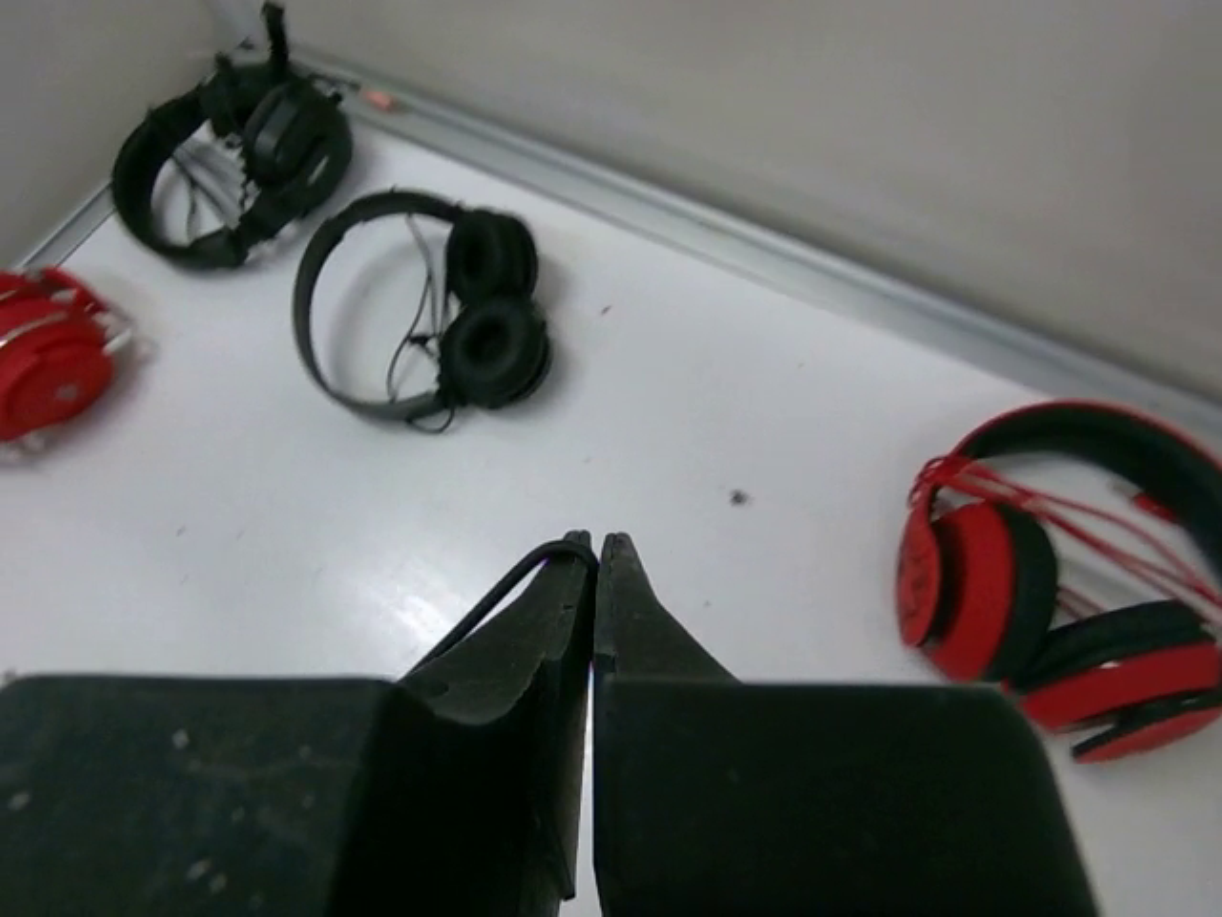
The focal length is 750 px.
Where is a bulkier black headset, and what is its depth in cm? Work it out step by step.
Pixel: (291, 132)
Opposite edges: (144, 243), (314, 84)
Size in pixels = √((314 − 144)² + (243 − 84)²) = 233 px
Physical size ≈ 17.7 cm
Distance = focal length × physical size ÷ size in pixels = 750 × 17.7 ÷ 233 = 57.0 cm
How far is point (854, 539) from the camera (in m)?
0.42
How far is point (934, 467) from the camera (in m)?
0.39
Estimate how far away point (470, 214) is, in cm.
48.5
